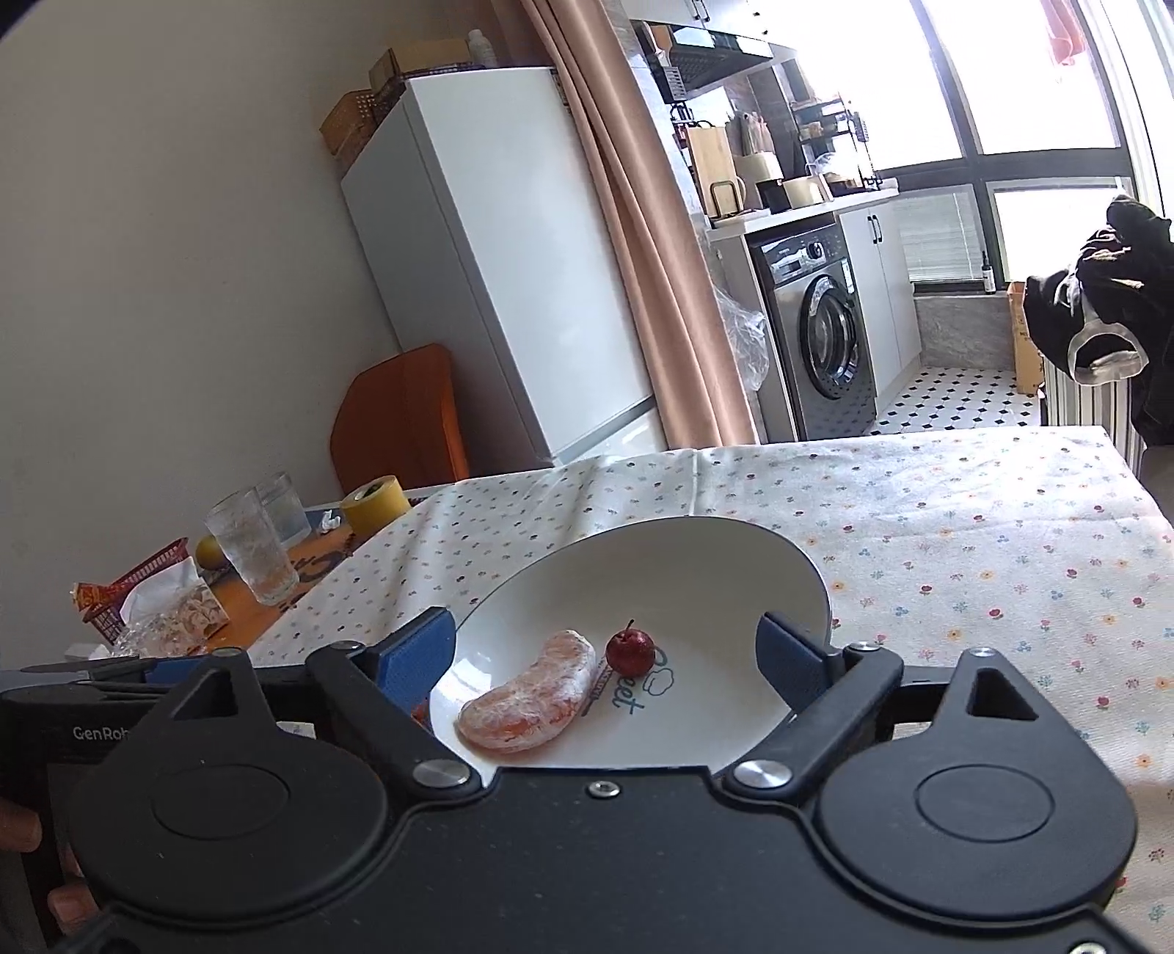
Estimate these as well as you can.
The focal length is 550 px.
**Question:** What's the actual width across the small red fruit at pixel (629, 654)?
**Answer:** about 2.6 centimeters

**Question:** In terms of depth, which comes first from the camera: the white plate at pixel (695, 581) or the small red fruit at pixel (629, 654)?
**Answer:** the small red fruit

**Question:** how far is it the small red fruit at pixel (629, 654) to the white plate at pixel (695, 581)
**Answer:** about 6.7 centimeters

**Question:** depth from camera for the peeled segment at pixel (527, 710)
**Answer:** about 23.9 centimeters

